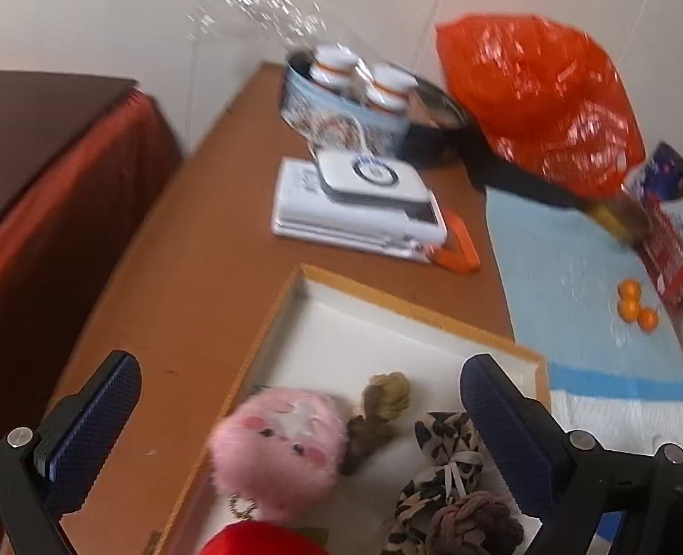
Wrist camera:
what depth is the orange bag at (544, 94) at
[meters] Approximately 0.390m.
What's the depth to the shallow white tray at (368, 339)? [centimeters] It's about 27.3cm away.
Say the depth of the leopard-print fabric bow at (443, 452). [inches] 8.0in or so.
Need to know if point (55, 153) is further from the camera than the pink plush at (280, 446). Yes
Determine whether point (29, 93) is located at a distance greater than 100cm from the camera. No
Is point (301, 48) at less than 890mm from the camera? Yes
